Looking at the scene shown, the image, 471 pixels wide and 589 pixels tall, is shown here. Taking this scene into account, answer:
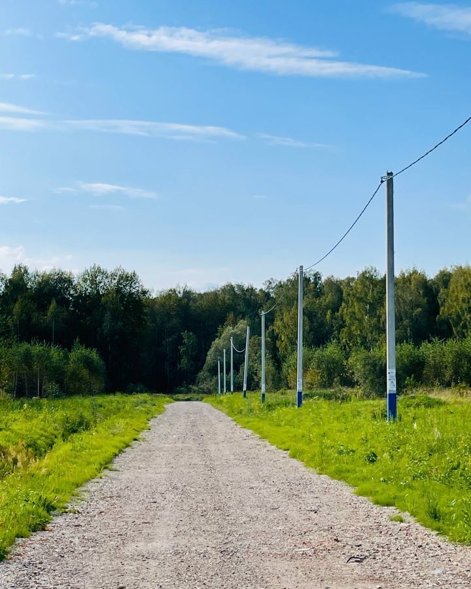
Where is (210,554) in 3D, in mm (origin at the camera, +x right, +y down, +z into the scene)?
(-284, 2937, 7621)

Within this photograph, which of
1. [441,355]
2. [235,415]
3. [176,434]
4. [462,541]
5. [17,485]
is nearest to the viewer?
[462,541]

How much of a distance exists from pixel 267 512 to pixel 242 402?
118 feet

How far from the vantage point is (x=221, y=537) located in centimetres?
848

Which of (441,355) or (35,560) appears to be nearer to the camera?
(35,560)

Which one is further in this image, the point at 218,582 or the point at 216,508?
the point at 216,508

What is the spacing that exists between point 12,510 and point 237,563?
151 inches

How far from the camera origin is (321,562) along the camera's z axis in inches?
286

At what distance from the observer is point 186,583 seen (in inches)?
259

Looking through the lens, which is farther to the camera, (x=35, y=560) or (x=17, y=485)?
(x=17, y=485)

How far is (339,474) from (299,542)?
540cm

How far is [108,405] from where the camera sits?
4116 cm

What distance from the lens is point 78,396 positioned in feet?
202

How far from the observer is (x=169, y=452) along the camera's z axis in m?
18.9

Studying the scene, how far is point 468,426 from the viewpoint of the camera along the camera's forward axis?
17.5 m

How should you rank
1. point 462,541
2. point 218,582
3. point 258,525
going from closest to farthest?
point 218,582
point 462,541
point 258,525

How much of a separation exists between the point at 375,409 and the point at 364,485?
12670mm

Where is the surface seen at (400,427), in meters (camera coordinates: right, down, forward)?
(4.15, 3.35, 16.97)

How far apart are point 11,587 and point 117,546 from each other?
1.80m

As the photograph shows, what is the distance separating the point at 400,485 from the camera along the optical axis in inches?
441

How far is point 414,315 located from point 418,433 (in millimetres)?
65712

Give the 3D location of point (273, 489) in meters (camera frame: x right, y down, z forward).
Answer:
(0.69, 3.52, 12.22)

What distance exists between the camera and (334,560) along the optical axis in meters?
7.32
